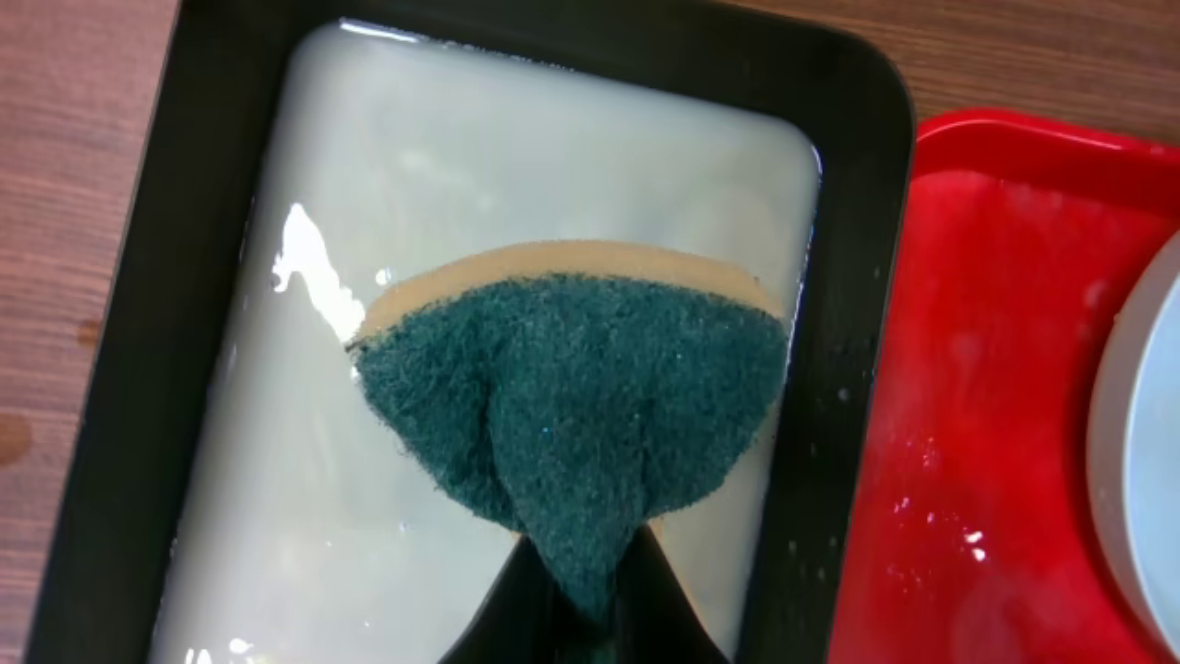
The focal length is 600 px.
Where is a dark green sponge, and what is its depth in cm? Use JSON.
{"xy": [572, 390], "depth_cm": 7.7}
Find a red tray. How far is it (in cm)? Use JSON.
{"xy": [1042, 213], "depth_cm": 19.7}
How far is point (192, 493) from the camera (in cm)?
17.8
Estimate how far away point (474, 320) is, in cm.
7.7
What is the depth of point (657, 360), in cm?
7.8
